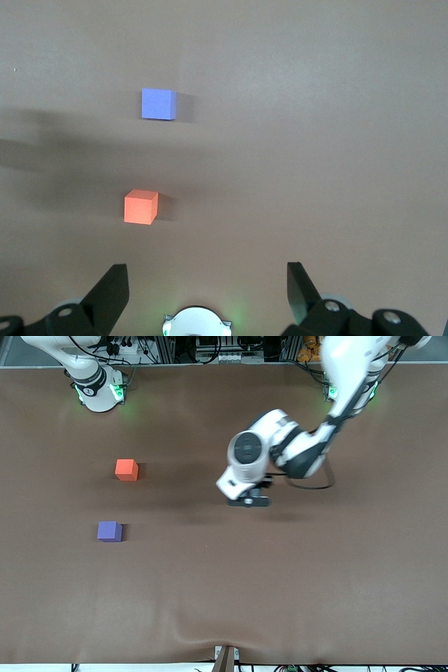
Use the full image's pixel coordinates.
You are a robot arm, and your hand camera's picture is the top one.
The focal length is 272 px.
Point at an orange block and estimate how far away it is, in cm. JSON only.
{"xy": [141, 207], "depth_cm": 61.3}
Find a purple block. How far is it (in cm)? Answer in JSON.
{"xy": [159, 104], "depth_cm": 56.0}
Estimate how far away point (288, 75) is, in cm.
59.5
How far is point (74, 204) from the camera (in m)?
0.681
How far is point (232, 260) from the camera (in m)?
0.706
